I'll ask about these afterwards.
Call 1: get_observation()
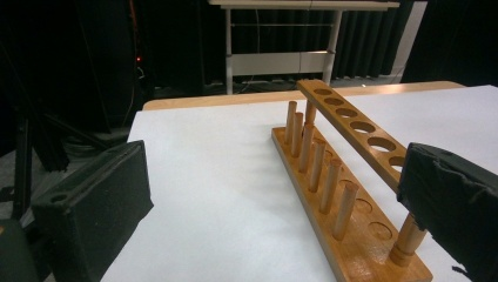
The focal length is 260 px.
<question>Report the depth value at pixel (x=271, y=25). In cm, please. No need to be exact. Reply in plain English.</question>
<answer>It's about 197 cm away.</answer>
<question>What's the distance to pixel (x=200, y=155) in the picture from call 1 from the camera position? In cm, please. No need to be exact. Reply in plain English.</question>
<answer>Roughly 34 cm from the viewpoint.</answer>
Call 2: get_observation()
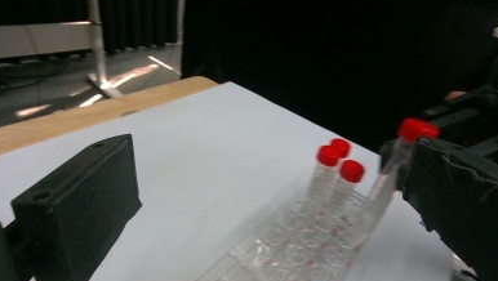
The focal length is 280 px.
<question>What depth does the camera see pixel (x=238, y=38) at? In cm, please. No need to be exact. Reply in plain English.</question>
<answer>The depth is 141 cm.</answer>
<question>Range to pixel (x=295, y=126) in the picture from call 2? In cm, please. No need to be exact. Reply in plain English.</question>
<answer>Pixel (x=295, y=126) in the picture from call 2 sits about 54 cm away.</answer>
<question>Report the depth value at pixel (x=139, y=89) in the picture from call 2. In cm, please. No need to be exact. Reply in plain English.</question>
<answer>Pixel (x=139, y=89) in the picture from call 2 sits about 181 cm away.</answer>
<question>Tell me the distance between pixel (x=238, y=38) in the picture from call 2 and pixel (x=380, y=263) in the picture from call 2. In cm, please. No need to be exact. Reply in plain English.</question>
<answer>roughly 129 cm</answer>
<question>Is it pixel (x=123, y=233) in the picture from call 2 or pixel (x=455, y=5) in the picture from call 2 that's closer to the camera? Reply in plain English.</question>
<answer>pixel (x=123, y=233) in the picture from call 2</answer>
